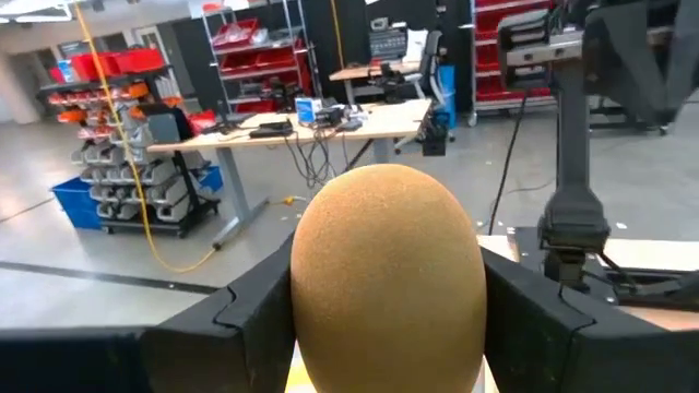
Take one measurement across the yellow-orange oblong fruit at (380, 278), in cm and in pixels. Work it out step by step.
Actual size ≈ 4.1 cm
Endpoints: (292, 278), (484, 278)
Size in the image = 484 - 292 = 192 px
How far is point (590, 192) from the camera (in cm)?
50.8
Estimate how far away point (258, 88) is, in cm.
489.2
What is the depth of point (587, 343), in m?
0.055
